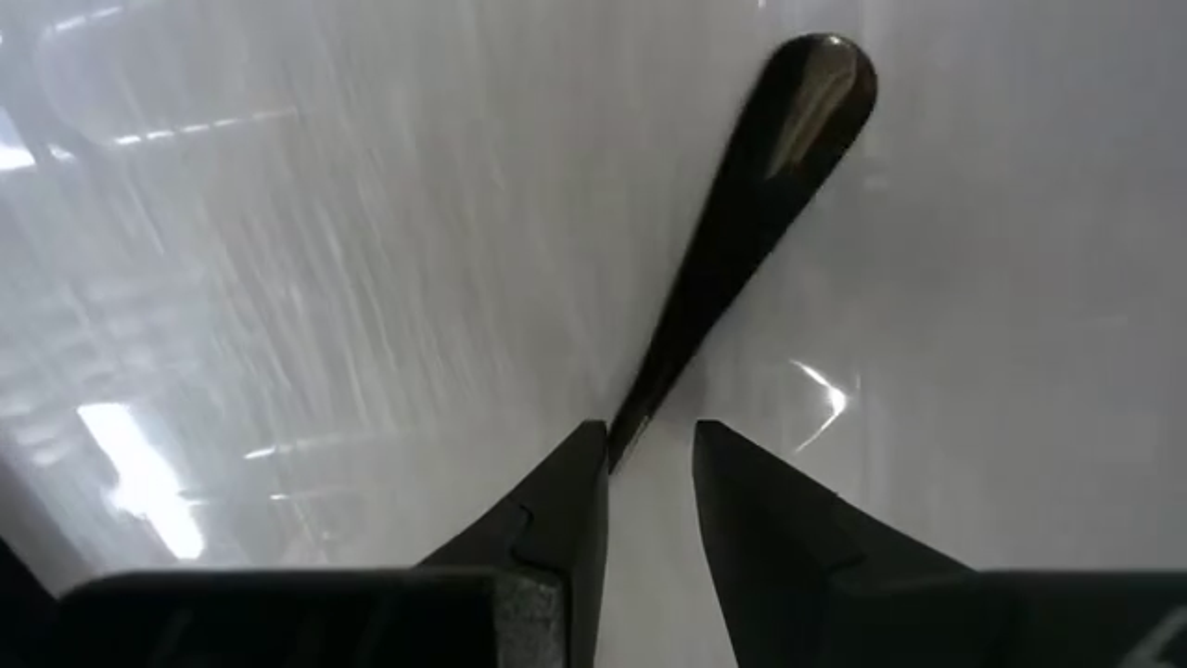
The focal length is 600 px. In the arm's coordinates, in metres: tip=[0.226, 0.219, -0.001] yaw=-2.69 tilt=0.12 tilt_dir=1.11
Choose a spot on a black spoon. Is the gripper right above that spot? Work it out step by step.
Black spoon: pixel (753, 205)
Going straight down, the gripper lands at: (654, 428)
Gap right in the image ≈ 0.015 m
Gap up in the image ≈ 0.042 m
Image right, in the arm's axes = (cos(yaw), sin(yaw)) = (cos(-2.69), sin(-2.69)) = (-0.900, -0.436)
Image up, in the arm's axes = (-sin(yaw), cos(yaw)) = (0.436, -0.900)
Move = gap right * image right + gap up * image up = 0.015 * (-0.900, -0.436) + 0.042 * (0.436, -0.900) = (0.005, -0.044) m
New position = tip + move = (0.226, 0.219) + (0.005, -0.044) = (0.231, 0.175) m
Length of the move = sqrt(0.005^2 + (-0.044)^2) = 0.044 m
Lined up (within 0.02 m)? 0.044 >= 0.02, so no
